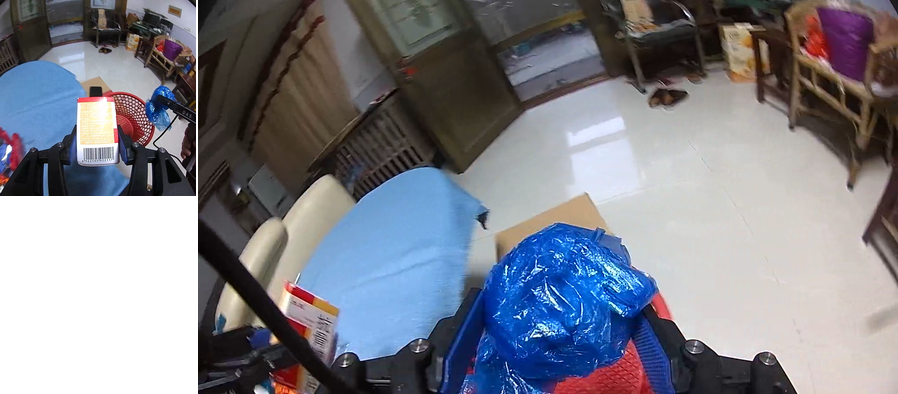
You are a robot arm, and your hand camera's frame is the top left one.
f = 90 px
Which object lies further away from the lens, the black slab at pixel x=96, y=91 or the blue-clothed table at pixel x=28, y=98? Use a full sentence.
Between the black slab at pixel x=96, y=91 and the blue-clothed table at pixel x=28, y=98, the one lying at greater depth is the black slab.
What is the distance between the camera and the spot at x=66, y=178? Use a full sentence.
The spot at x=66, y=178 has a depth from the camera of 14.2 cm.
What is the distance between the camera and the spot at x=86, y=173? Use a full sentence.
The range from the camera to the spot at x=86, y=173 is 15.3 cm.
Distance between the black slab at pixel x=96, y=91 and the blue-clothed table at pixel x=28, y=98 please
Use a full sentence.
In the real scene, the black slab at pixel x=96, y=91 and the blue-clothed table at pixel x=28, y=98 are separated by 34.8 cm, point to point.
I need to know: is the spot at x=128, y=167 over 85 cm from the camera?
no
